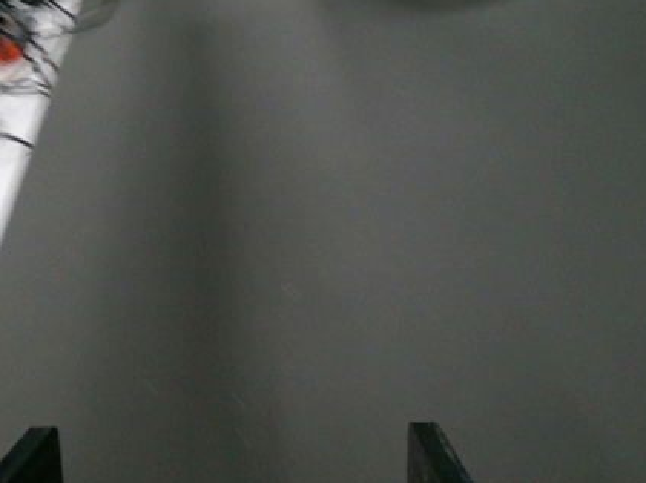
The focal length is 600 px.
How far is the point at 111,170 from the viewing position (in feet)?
1.804

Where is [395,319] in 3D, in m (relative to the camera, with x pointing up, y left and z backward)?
(-0.050, -0.045, -0.383)

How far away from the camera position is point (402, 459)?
0.319m

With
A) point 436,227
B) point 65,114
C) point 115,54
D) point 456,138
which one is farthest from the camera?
point 115,54

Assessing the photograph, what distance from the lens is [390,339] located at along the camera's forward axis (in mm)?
372

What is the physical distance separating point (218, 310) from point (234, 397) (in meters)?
0.071

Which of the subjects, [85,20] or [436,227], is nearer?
[436,227]

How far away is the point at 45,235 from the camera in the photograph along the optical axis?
19.63 inches

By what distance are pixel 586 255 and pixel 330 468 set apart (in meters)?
0.214

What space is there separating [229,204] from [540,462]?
29.5 cm

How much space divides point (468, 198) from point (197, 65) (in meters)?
0.376

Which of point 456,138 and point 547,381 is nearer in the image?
point 547,381

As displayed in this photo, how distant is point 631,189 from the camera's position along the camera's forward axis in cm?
43.1

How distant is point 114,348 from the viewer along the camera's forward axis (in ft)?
1.310

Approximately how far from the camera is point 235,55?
670mm

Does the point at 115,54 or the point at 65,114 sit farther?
the point at 115,54

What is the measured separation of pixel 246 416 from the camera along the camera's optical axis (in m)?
0.349

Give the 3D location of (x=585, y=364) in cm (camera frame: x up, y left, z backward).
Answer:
(-6.8, -14.5, -34.3)

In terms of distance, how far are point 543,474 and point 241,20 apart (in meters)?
0.618

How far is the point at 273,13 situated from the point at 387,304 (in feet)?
1.575

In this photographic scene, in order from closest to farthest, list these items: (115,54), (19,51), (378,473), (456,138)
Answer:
(378,473)
(456,138)
(115,54)
(19,51)

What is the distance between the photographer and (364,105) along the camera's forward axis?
55.7 cm

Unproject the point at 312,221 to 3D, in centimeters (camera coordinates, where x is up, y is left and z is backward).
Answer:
(1.5, 0.9, -45.8)
